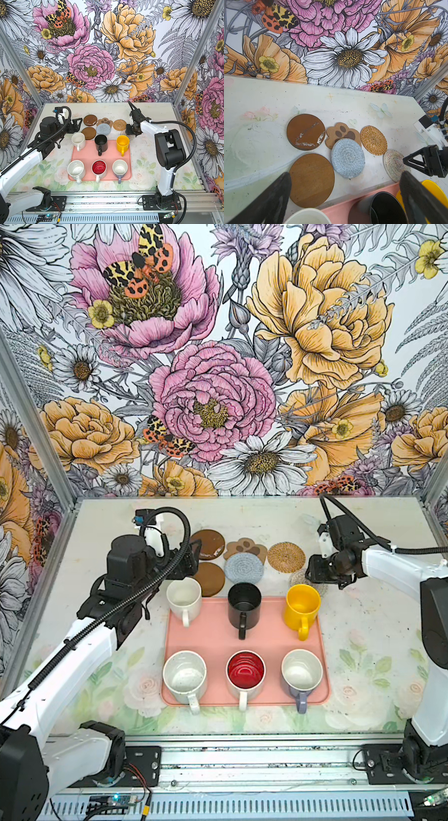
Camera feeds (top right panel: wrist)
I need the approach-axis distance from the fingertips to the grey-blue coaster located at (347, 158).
The grey-blue coaster located at (347, 158): 20.2 cm.
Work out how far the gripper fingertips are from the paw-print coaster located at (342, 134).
Around 32.2 cm to the paw-print coaster located at (342, 134).
